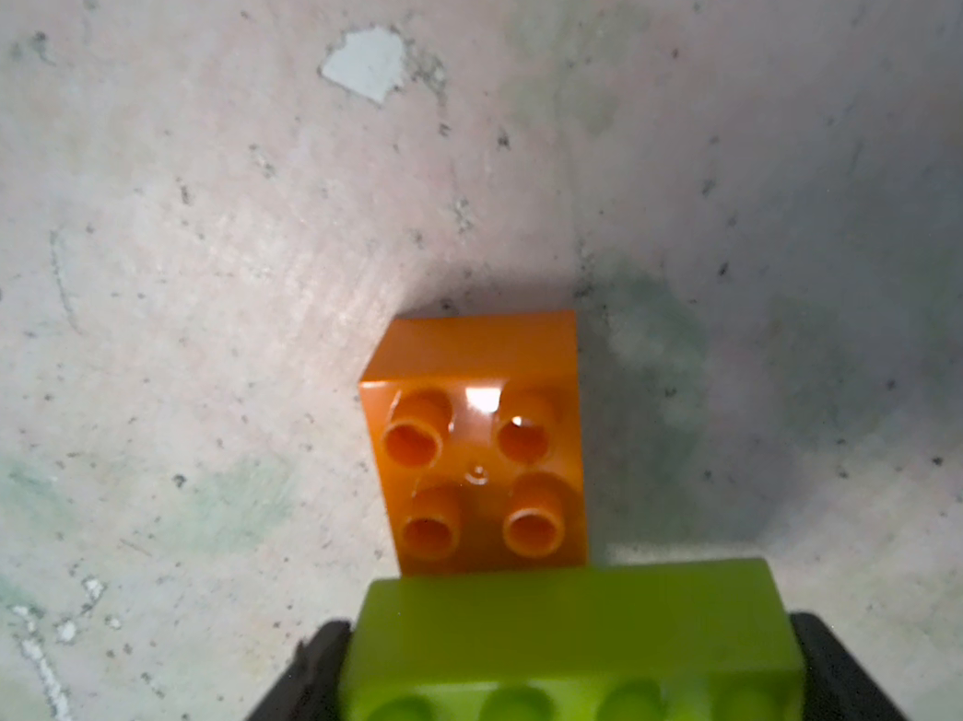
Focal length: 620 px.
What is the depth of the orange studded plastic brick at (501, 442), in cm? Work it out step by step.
Physical size ≈ 2.8 cm
Edge pixels: (374, 450), (581, 438)
Size in pixels = √((581 - 374)² + (450 - 438)²) = 207 px
Depth = focal length · physical size / size in pixels = 620 · 2.8 / 207 = 8.4 cm
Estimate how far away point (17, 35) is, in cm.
9.3
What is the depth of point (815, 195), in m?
0.100
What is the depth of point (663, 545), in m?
0.127
